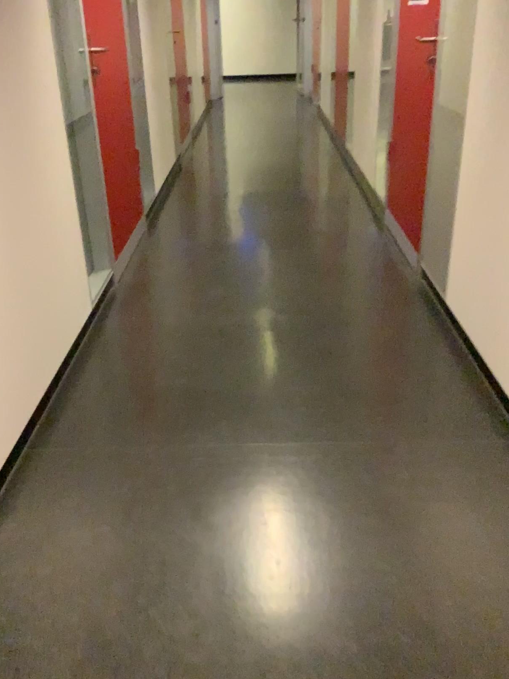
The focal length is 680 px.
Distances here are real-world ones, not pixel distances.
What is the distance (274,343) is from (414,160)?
1.29 metres

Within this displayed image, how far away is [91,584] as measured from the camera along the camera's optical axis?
62.0 inches

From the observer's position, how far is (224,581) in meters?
1.57

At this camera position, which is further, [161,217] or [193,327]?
[161,217]

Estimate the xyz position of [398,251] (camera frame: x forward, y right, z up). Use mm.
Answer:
(3613, 766, 464)

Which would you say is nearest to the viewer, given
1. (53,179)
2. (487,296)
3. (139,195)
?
(487,296)

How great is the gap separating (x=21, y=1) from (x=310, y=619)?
1.96m

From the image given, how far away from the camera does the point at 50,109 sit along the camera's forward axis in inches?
95.9

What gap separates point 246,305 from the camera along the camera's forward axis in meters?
3.07

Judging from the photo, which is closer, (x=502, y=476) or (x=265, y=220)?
(x=502, y=476)

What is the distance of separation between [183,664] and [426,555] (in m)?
0.63

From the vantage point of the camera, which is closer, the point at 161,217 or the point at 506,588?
the point at 506,588

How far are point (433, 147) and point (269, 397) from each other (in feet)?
4.70

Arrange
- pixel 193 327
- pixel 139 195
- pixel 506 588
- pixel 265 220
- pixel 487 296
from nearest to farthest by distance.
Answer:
pixel 506 588 → pixel 487 296 → pixel 193 327 → pixel 139 195 → pixel 265 220

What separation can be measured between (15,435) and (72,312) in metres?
0.74

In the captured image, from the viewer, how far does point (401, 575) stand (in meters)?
1.58

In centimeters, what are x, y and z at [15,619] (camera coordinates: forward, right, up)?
(149, -53, -62)

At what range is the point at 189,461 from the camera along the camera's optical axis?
2013 millimetres

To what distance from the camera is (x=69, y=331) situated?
2547mm

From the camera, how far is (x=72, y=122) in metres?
2.82

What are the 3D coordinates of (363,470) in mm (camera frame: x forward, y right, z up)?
(1937, 313, -375)

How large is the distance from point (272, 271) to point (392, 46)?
1545 millimetres

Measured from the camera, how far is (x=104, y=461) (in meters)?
2.02
